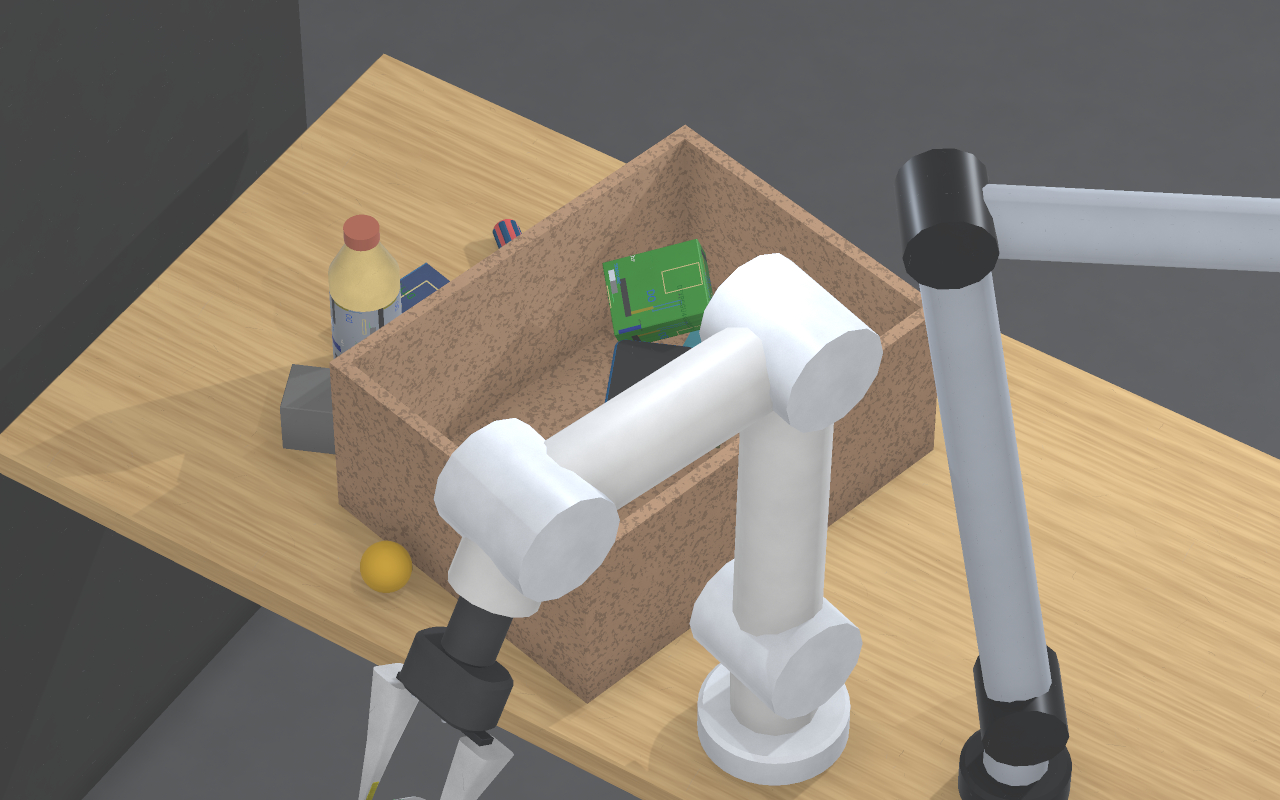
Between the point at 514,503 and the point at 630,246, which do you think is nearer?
the point at 514,503

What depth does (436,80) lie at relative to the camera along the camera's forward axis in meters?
4.57

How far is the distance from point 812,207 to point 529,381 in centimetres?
122.4

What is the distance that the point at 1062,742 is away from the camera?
3912 millimetres

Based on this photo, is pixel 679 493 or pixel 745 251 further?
pixel 745 251

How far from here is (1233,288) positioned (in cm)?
539.5

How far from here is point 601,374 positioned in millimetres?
4314

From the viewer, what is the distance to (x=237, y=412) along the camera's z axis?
428.9 centimetres

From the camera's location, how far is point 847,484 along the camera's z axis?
4.18 metres

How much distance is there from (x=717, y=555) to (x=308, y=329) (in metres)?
0.47

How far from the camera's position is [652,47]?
5654 millimetres

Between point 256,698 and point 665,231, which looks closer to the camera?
point 665,231

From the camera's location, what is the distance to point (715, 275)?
14.274 feet

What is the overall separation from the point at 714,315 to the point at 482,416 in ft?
1.95

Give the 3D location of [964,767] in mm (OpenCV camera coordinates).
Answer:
(254, 288, 3980)

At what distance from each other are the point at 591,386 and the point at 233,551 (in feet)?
1.14

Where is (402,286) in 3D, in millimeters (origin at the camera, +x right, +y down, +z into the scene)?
(-204, -97, 4354)

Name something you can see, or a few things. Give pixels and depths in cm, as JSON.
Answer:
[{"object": "box", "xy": [658, 292], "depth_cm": 421.5}]
